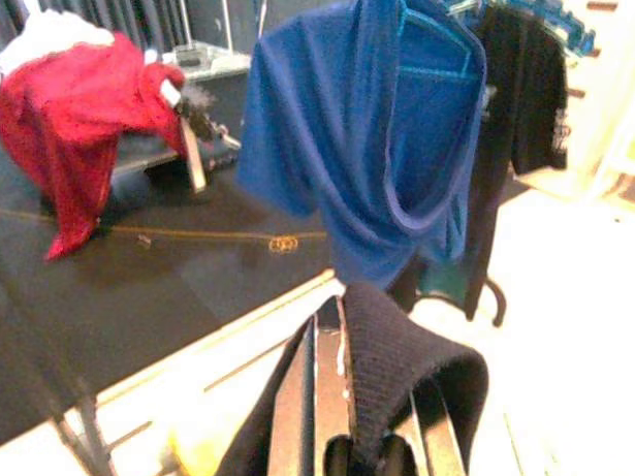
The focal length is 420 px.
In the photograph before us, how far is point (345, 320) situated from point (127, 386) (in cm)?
107.6

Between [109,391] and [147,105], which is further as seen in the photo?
[147,105]

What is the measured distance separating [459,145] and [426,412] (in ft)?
2.091

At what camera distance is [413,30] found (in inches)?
22.33

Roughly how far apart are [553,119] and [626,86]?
0.987m

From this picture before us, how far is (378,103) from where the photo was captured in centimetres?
60.2

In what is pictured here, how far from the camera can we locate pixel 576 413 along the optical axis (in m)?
0.936

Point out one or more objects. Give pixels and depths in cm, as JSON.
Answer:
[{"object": "red garment", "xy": [76, 136], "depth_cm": 128.9}]

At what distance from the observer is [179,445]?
753 mm

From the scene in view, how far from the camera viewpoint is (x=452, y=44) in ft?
1.887

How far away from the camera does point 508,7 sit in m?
0.665

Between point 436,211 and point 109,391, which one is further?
point 109,391

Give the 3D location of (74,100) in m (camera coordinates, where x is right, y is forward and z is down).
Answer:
(-0.782, 1.345, -0.443)

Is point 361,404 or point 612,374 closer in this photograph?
point 361,404

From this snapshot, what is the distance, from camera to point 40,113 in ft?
4.319

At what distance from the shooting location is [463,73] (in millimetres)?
597

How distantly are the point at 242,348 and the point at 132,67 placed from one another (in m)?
1.115

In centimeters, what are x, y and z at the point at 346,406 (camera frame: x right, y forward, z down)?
(0.5, 7.0, 2.8)
